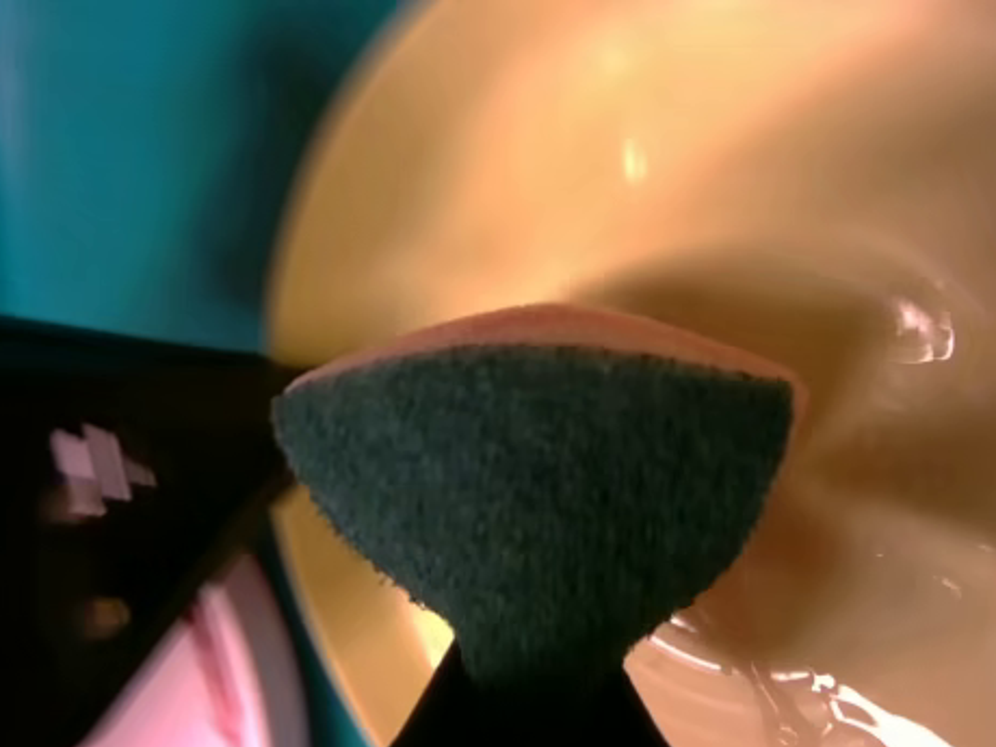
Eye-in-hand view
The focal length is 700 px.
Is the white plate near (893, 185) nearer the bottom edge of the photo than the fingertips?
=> no
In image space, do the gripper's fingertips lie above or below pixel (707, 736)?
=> above
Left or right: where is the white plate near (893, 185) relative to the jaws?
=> right
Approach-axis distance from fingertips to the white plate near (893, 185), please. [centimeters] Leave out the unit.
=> 2.7
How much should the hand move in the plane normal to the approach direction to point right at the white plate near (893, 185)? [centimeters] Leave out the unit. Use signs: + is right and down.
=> [5.0, -5.6]
